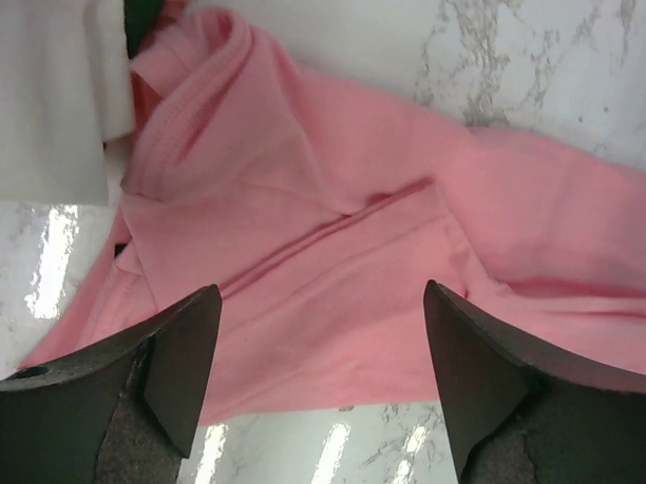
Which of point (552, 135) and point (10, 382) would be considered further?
point (552, 135)

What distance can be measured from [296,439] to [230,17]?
0.759 feet

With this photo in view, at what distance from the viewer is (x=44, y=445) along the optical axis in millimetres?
57

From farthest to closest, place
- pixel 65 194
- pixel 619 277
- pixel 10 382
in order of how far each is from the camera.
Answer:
1. pixel 619 277
2. pixel 65 194
3. pixel 10 382

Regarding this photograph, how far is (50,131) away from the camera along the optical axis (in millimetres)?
127

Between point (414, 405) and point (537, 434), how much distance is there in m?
0.23

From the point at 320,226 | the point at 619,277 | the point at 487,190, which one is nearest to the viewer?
the point at 320,226

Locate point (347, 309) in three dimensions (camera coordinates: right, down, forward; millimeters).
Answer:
(13, 36, 220)

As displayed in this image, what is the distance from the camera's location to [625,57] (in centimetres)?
26.0

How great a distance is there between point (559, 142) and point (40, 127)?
26.8 cm

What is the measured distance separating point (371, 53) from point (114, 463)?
193mm

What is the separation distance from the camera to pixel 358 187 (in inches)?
8.02

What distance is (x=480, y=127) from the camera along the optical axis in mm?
232

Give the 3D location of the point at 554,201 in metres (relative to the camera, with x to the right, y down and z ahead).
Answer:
(0.145, -0.025, 0.256)

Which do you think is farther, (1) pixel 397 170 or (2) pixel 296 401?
(2) pixel 296 401

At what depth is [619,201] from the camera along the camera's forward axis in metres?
0.29

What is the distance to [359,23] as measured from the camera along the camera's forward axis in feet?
0.64

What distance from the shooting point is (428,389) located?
0.28 m

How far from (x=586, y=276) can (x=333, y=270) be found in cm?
21.4

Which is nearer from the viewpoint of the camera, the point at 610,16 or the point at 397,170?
the point at 397,170

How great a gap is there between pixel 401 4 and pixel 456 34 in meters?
0.04

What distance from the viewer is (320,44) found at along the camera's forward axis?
0.19 m

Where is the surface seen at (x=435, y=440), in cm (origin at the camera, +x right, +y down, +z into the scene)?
(8.3, 14.7, 30.3)
